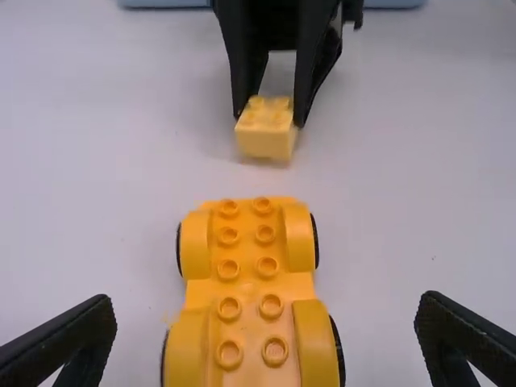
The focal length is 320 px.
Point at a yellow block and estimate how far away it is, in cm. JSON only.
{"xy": [266, 132], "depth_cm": 18.0}
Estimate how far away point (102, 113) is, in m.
0.24
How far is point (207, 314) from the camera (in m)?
0.11
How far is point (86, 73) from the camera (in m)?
0.28
